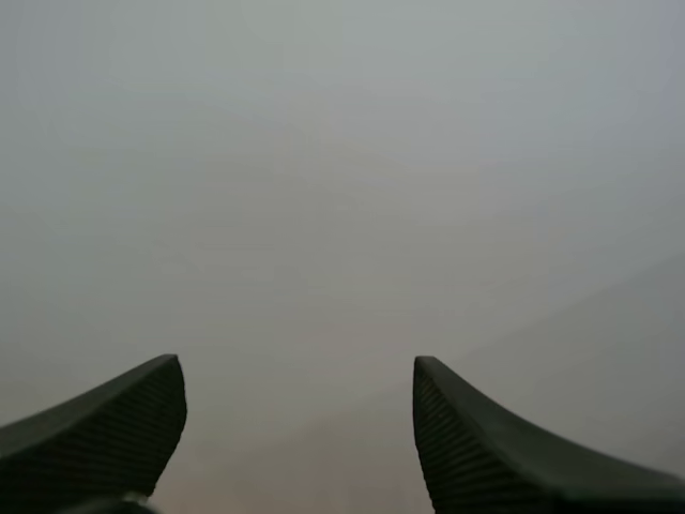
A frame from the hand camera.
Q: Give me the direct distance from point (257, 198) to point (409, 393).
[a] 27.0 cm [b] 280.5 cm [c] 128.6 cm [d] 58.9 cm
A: [a]
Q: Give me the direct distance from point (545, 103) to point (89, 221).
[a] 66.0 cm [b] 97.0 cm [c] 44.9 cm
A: [c]
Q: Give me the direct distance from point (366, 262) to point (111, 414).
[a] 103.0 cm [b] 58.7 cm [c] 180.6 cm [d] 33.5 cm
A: [d]
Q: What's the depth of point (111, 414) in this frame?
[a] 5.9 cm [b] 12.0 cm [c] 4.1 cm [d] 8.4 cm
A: [d]
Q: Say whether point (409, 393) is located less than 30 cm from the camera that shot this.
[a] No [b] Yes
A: [a]
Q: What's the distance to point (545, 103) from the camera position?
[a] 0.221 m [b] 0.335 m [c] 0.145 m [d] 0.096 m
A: [b]
